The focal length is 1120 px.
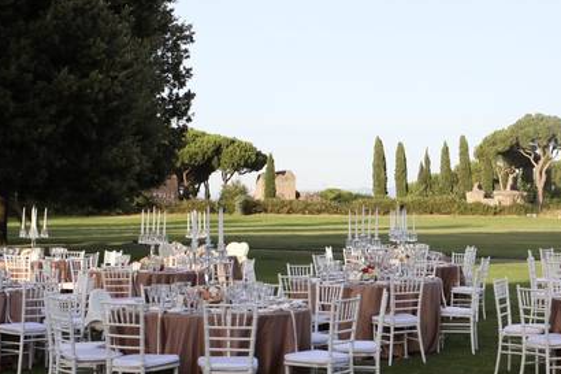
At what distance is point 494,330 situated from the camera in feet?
51.1

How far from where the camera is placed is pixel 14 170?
2188 centimetres

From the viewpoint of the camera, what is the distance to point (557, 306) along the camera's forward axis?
34.7 feet

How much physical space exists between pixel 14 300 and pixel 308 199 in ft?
191

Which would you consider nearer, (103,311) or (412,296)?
(103,311)

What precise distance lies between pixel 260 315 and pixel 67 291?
6.45m

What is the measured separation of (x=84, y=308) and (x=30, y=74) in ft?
36.8

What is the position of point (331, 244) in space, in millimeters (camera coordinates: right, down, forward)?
(1776, 1979, 38582)

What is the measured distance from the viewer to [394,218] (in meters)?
17.9

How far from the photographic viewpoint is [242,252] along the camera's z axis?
15808 mm

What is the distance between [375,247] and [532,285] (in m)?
5.37

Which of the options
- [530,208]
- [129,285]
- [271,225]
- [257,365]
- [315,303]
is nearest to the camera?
[257,365]

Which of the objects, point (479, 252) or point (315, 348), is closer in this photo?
point (315, 348)

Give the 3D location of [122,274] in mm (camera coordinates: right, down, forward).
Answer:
(-2121, 1185, 15530)

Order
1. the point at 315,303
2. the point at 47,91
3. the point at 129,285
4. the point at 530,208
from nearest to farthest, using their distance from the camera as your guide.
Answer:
the point at 315,303 < the point at 129,285 < the point at 47,91 < the point at 530,208

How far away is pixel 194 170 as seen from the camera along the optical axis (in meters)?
78.0

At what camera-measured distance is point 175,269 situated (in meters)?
15.6

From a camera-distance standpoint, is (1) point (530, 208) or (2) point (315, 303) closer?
(2) point (315, 303)

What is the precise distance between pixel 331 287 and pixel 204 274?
222 cm

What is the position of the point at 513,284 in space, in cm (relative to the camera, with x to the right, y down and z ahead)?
(465, 195, 2203)

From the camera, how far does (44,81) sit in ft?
70.1

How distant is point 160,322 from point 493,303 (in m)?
11.1

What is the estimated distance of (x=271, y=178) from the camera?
8045 cm
